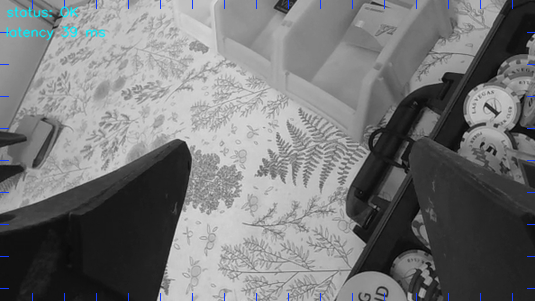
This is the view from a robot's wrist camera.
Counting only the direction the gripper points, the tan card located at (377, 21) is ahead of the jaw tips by 25.6 cm.
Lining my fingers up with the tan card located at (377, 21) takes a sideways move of 8.3 cm right.
